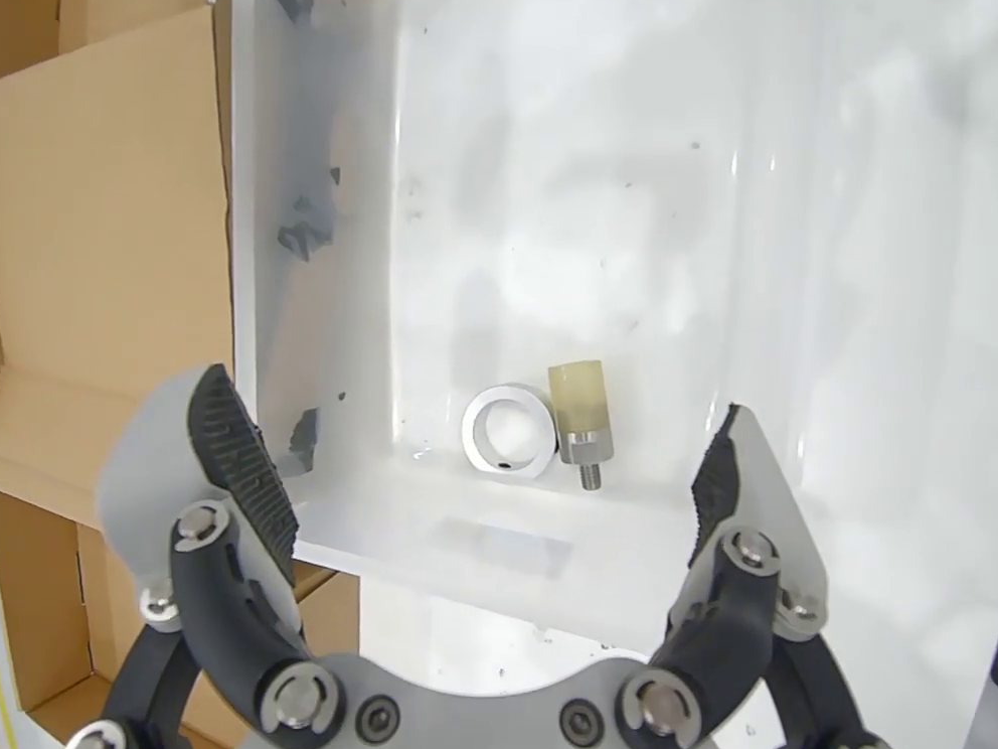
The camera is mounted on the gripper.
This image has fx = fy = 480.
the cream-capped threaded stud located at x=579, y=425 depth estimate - 21.9 cm
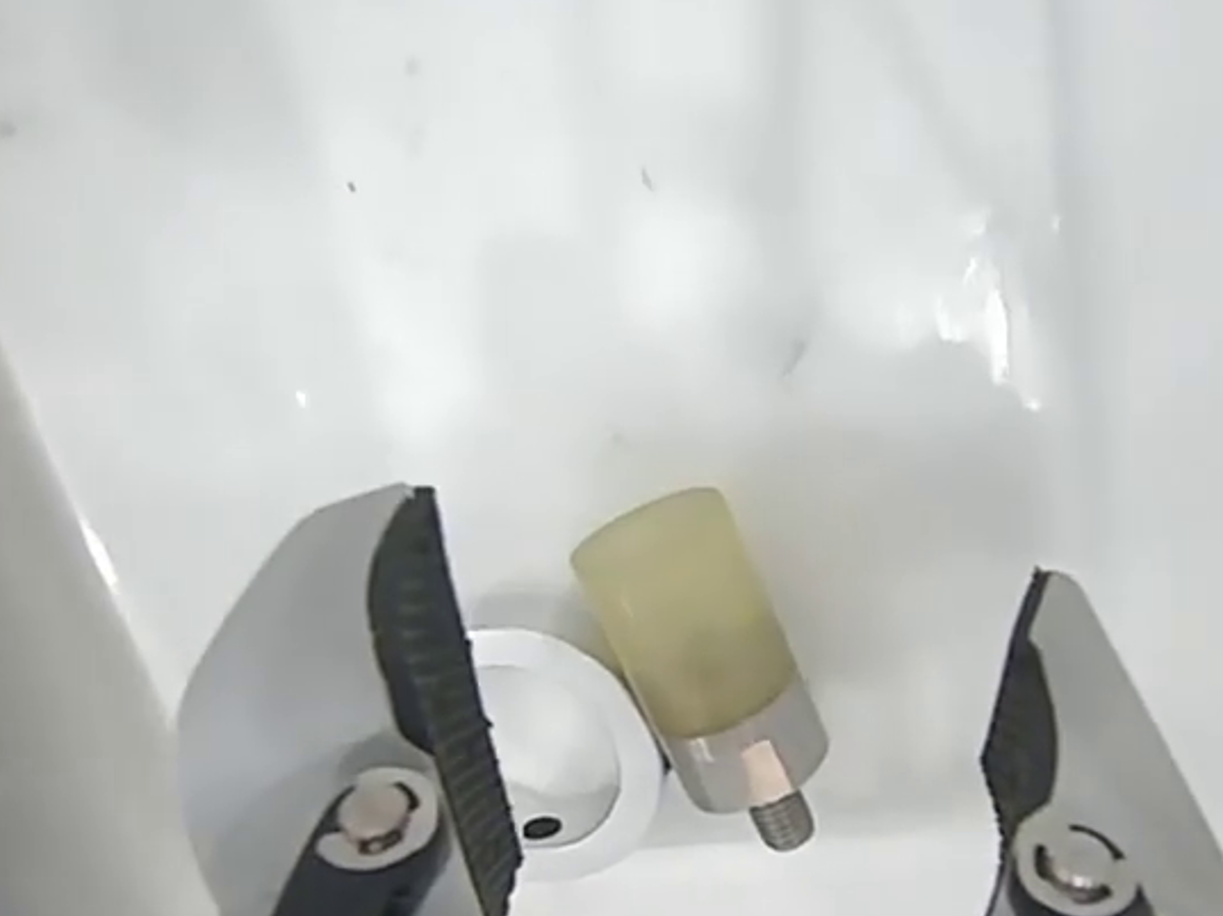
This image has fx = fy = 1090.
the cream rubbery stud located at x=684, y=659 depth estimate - 16.9 cm
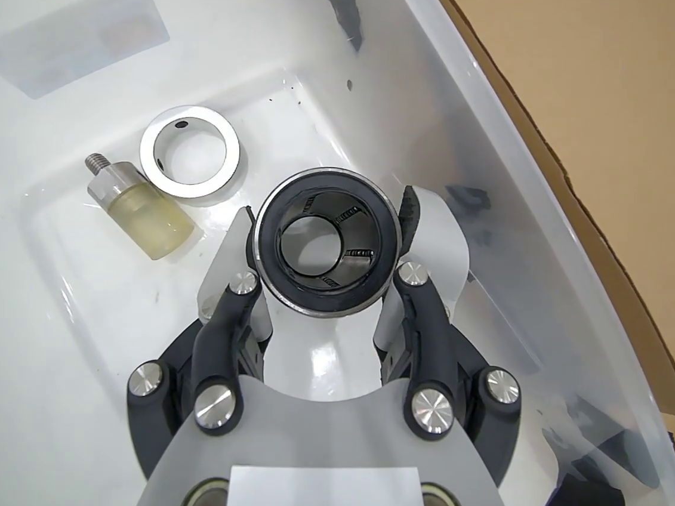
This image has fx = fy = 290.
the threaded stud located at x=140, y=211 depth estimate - 13.7 cm
